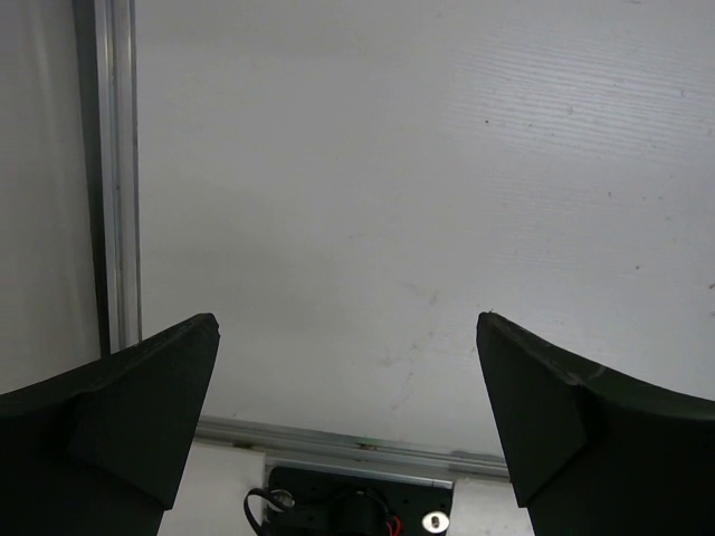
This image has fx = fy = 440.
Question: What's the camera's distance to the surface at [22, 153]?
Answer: 14.7 in.

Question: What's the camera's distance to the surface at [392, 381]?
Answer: 17.1 in.

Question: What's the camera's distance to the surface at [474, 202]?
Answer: 15.0 in.

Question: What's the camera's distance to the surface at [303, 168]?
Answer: 15.0 in.

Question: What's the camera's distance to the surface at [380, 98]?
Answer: 14.2 in.

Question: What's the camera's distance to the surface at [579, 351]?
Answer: 16.3 in.

